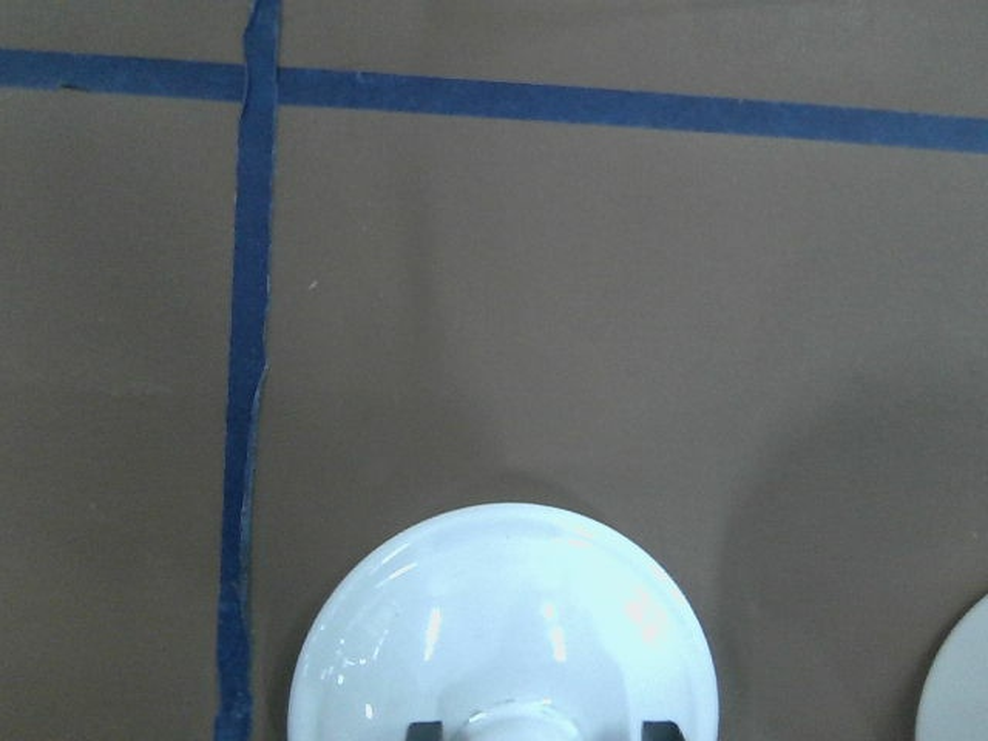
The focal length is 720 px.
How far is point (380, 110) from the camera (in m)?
0.19
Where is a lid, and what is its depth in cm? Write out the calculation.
Location: (510, 619)
Edges: (315, 622), (698, 622)
Span in pixels = 698 − 315 = 383 px
Real span ≈ 10.1 cm
Distance from the camera = focal length × real span / span in pixels = 720 × 10.1 / 383 = 19.0 cm
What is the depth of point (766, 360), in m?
0.20
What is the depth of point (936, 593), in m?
0.20
